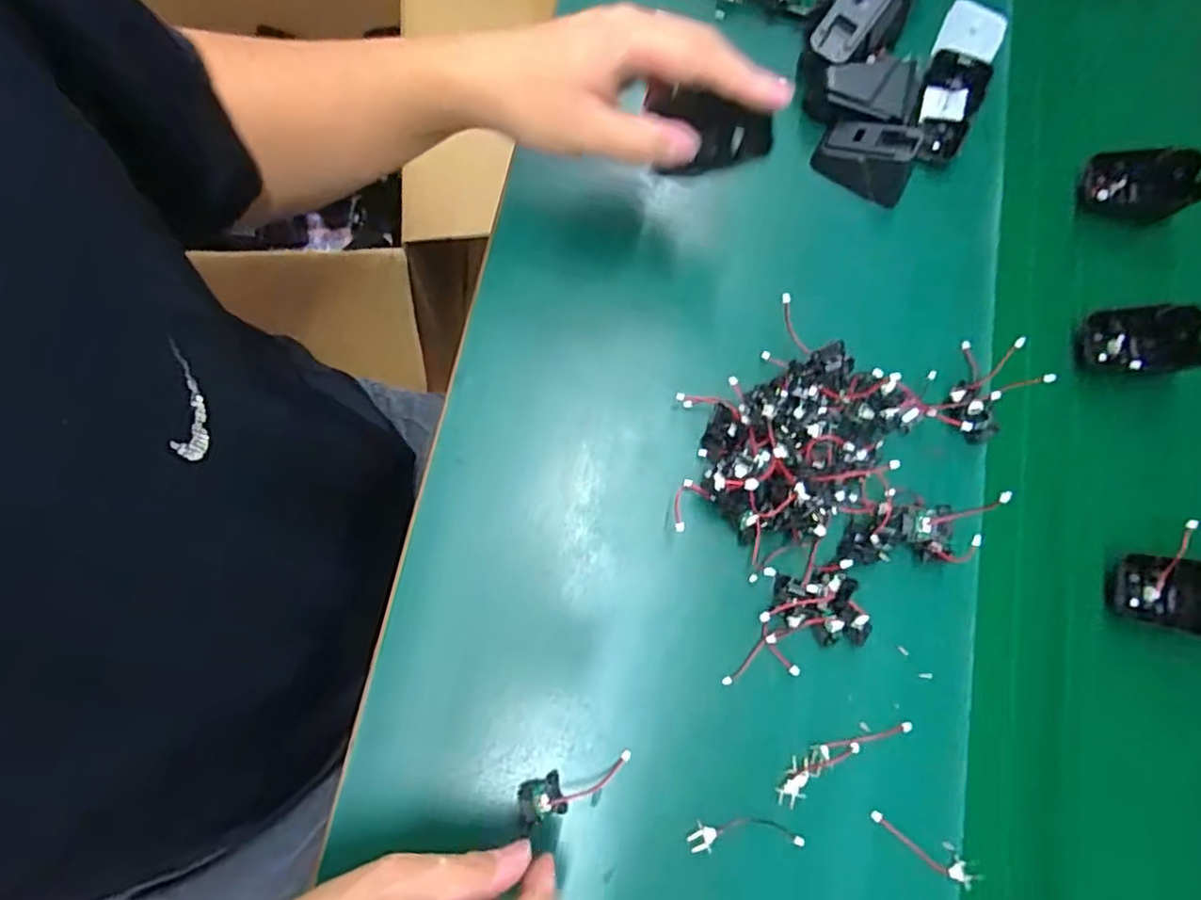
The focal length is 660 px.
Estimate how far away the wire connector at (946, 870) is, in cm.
37.1
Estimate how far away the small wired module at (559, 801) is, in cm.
36.9
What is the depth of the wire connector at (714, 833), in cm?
37.1
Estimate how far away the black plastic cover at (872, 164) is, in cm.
46.8
